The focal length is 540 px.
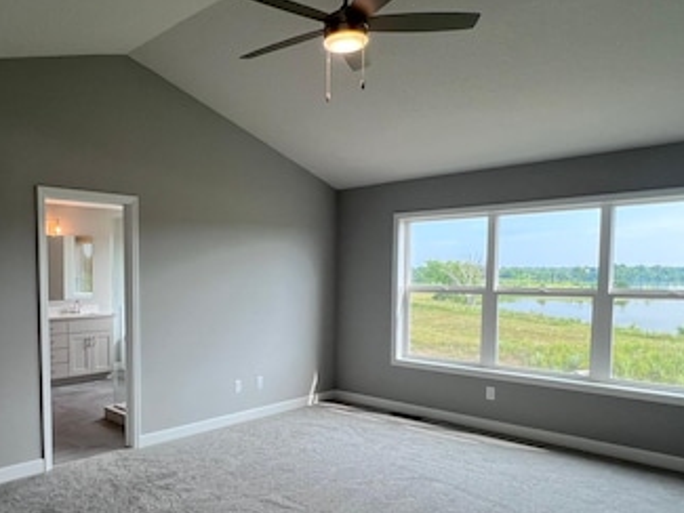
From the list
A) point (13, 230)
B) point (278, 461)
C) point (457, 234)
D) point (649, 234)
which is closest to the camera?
point (13, 230)

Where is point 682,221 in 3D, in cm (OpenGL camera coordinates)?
(246, 21, -476)

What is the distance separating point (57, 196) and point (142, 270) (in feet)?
2.91

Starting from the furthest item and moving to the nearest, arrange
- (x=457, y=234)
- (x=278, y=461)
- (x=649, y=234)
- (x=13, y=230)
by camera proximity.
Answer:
(x=457, y=234)
(x=649, y=234)
(x=278, y=461)
(x=13, y=230)

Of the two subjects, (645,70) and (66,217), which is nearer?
(645,70)

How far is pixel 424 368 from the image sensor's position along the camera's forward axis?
18.8ft

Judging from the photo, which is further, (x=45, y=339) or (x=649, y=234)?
(x=649, y=234)

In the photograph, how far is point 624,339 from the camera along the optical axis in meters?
4.93

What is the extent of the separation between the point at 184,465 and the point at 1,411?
54.4 inches

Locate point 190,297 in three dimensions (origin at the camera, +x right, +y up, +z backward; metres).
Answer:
(-1.37, -0.37, -4.60)

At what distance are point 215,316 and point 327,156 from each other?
1959 millimetres

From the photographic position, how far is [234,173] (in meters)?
5.08

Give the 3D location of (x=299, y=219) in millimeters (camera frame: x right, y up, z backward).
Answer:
(-517, 367, -5858)

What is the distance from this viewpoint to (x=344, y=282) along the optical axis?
6317mm

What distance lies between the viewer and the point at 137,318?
13.6 feet

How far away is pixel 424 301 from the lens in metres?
5.93

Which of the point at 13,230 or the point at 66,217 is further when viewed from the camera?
the point at 66,217

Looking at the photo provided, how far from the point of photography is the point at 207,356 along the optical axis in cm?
474

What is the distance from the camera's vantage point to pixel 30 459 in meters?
3.38

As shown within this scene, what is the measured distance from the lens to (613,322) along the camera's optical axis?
4.97 metres

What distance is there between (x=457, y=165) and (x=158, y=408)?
353 centimetres

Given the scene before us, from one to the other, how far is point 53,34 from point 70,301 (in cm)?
447

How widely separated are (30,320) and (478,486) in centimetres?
333
